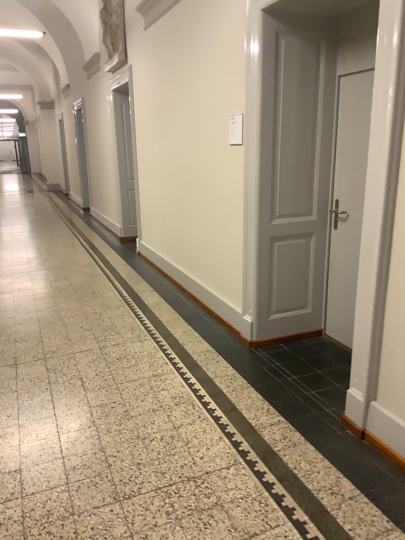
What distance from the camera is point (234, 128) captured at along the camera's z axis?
134 inches

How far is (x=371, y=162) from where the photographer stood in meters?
2.08

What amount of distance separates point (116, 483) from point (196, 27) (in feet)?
11.7

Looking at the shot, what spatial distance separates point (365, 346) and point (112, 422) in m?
1.45

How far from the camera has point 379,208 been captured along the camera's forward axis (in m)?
2.04

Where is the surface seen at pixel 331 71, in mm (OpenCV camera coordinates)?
(902, -1339, 3111)

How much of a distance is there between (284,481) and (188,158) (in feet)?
10.3

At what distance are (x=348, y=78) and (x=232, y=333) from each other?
210 cm

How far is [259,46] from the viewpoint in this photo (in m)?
2.95

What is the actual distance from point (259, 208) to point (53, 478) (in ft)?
6.91

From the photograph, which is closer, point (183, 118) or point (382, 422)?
point (382, 422)

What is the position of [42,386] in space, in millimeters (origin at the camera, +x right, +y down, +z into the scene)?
(-1044, 798, 2926)

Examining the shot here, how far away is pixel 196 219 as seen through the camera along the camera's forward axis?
436 cm

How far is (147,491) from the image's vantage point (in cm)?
202

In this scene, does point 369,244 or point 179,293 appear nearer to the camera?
point 369,244

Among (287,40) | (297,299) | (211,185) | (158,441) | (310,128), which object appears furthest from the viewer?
(211,185)

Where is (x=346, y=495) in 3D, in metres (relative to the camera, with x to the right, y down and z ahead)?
(0.64, 1.02, 1.97)

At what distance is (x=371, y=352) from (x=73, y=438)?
1625 millimetres

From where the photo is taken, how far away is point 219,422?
2.52m

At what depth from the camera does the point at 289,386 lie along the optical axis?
9.48 ft

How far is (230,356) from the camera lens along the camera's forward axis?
3.32 metres

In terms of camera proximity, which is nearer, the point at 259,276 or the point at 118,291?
the point at 259,276

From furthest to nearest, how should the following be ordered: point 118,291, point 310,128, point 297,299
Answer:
point 118,291
point 297,299
point 310,128
